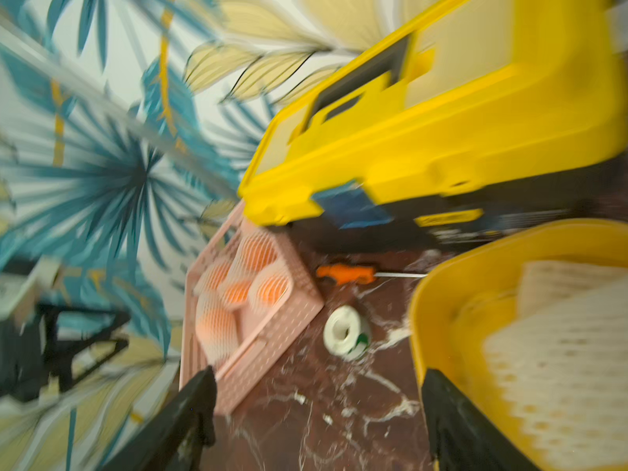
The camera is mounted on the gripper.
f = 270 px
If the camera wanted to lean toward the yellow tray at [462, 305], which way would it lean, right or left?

Right

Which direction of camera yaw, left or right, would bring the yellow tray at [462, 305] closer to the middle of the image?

Right

